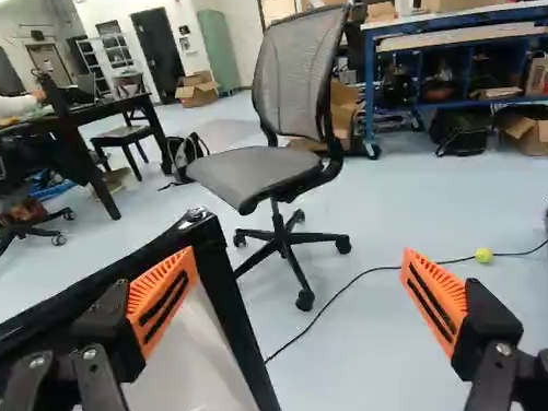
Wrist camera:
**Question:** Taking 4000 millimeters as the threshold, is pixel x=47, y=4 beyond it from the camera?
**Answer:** yes

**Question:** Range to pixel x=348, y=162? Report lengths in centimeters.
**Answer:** 222.1 centimeters

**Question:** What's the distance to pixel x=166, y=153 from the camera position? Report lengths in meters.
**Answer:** 2.540 meters

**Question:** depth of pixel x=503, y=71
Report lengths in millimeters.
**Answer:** 1736 millimeters

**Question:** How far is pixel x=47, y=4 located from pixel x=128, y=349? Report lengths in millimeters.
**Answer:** 9128 millimeters

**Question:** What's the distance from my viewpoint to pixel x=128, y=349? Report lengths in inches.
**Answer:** 4.7 inches

